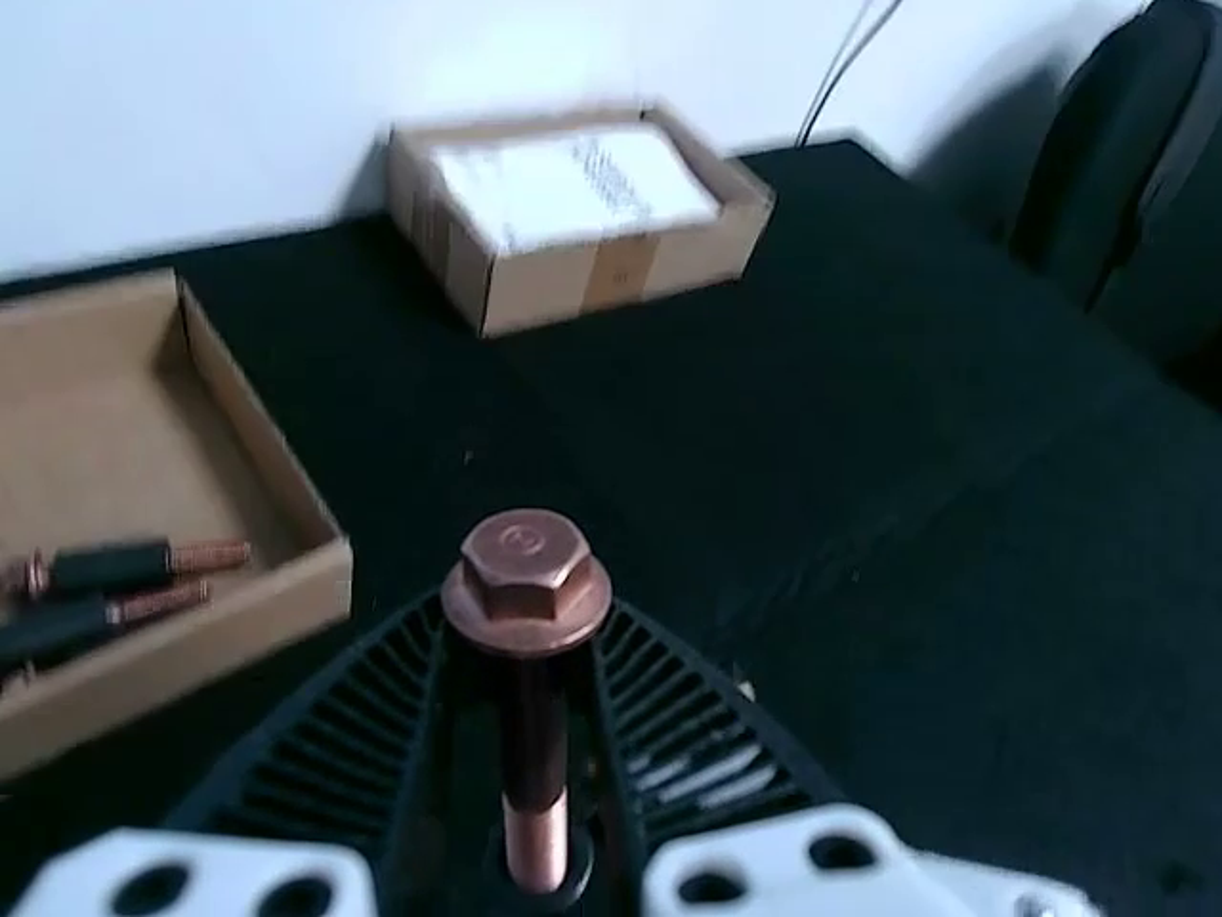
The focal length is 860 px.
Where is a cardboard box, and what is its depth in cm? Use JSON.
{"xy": [503, 295], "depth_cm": 40.4}
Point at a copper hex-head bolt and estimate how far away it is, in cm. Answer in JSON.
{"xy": [527, 591], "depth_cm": 10.2}
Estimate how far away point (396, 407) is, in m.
0.373
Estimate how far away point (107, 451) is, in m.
0.316
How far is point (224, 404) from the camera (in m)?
0.334
